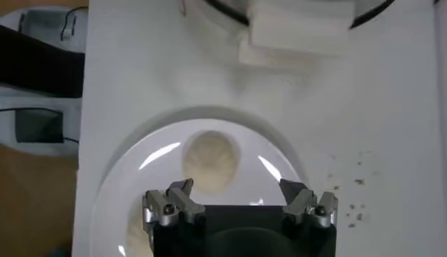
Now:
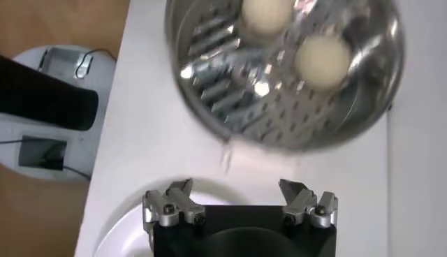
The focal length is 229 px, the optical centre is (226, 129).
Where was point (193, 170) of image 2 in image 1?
[199, 98]
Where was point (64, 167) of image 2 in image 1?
[65, 138]
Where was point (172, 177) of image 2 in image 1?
[175, 109]
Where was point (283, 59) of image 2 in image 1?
out of view
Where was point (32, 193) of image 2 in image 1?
[40, 172]
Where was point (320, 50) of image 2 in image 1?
out of view
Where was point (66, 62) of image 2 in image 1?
[48, 27]
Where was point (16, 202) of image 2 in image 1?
[26, 182]
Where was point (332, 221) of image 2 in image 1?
on the gripper
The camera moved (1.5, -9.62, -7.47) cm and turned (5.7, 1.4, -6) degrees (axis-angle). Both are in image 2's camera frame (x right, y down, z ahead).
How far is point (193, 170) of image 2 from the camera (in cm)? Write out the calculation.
Same point in image 1: (199, 98)
Lens distortion: small
Without the rotation = (199, 98) rotated by (-5.7, -1.4, 6) degrees = (196, 118)
Disparity in y = 118 - 170 = -52 px
Pixels from centre = 118 - 129 = -11 px
Depth = (focal length * move down - pixels from centre * move ahead) / disparity = (229 * (-9.62) - (-11) * (-7.47)) / (-52) = (-2202.98 - 82.17) / (-52) = -2285.15 / (-52) = 43.9 cm
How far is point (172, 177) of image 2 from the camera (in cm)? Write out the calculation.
Same point in image 1: (175, 109)
Lens distortion: small
Without the rotation = (175, 109) rotated by (-5.7, -1.4, 6) degrees = (171, 126)
Disparity in y = 126 - 177 = -51 px
Pixels from centre = 126 - 129 = -3 px
Depth = (focal length * move down - pixels from centre * move ahead) / disparity = (229 * (-9.62) - (-3) * (-7.47)) / (-51) = (-2202.98 - 22.41) / (-51) = -2225.39 / (-51) = 43.6 cm
